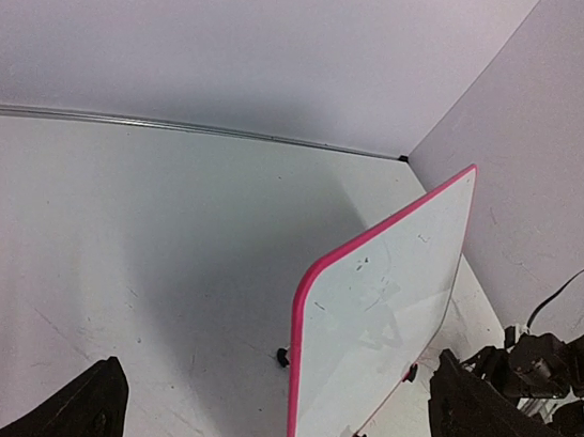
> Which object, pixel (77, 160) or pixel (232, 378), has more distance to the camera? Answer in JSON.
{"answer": "pixel (77, 160)"}
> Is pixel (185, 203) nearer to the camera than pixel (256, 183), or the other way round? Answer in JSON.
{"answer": "pixel (185, 203)"}
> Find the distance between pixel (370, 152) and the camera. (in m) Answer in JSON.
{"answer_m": 0.951}
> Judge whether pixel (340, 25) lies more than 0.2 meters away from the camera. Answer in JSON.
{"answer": true}
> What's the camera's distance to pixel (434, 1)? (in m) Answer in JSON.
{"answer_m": 0.600}
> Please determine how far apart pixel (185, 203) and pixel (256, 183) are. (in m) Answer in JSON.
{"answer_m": 0.147}
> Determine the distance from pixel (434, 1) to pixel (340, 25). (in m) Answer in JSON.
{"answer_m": 0.214}
